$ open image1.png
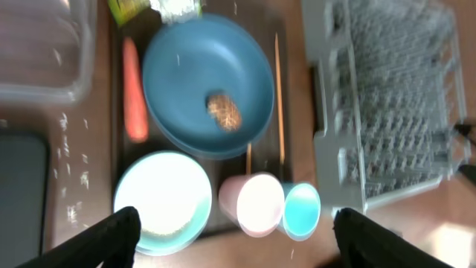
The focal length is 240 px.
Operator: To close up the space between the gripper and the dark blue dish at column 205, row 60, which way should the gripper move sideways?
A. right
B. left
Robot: B
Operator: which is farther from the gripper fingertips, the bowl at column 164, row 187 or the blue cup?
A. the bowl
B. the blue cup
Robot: B
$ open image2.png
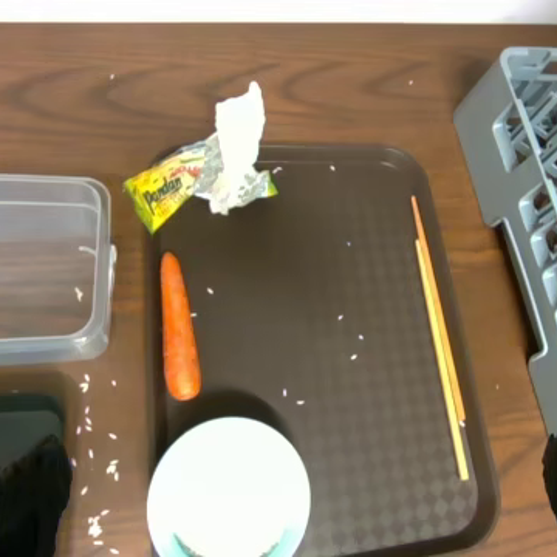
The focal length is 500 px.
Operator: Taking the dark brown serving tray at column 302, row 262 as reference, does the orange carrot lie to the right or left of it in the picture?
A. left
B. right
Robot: A
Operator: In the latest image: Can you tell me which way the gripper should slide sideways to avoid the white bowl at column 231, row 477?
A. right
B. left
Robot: A
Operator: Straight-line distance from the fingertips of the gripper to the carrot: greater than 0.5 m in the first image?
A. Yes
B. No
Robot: B
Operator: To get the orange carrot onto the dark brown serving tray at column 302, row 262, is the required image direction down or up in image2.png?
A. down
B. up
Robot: B
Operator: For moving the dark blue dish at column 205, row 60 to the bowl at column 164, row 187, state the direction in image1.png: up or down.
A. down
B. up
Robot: A
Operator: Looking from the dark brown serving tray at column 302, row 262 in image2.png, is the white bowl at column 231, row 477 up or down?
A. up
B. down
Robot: B
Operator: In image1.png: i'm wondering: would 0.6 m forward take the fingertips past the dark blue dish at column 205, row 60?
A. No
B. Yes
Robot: B
